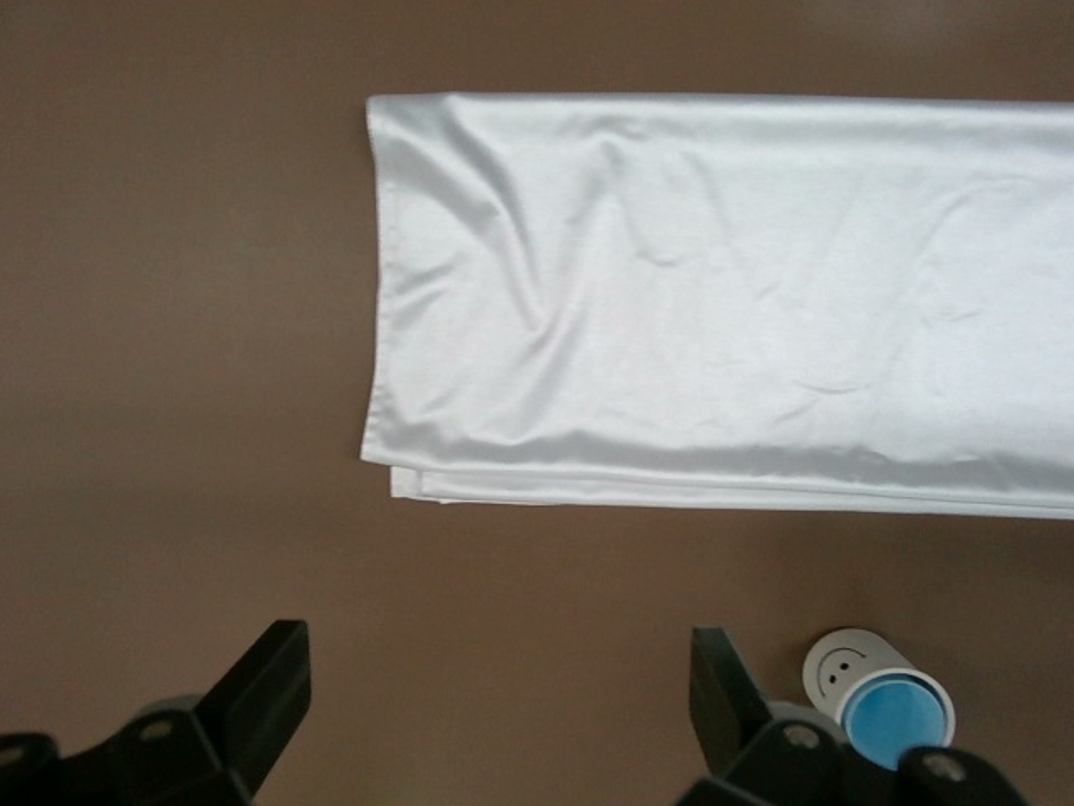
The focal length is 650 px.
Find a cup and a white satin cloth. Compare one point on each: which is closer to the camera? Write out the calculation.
Cup: at (893, 709), depth: about 51.1 cm
White satin cloth: at (658, 301), depth: about 56.6 cm
Depths: 51.1 < 56.6
Closer: cup
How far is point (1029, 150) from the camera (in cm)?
54.2
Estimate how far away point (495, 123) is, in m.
0.549
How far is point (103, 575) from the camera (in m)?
0.611
